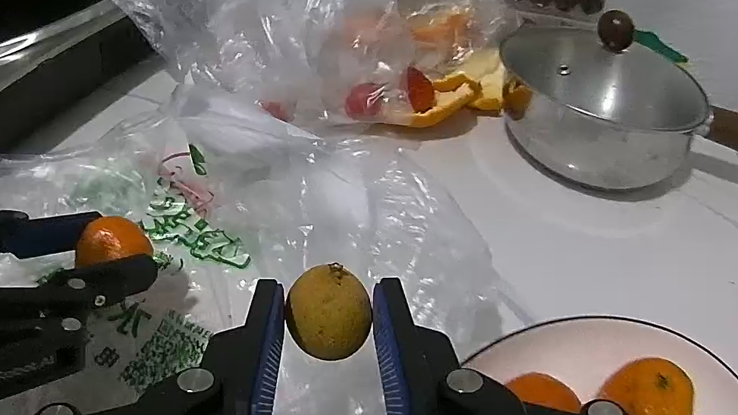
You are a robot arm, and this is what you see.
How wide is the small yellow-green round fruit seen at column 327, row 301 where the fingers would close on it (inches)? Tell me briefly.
About 0.9 in across.
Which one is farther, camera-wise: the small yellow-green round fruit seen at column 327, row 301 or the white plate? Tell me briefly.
It would be the white plate.
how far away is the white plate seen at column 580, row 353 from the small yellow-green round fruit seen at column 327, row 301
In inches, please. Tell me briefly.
Roughly 5.1 in.
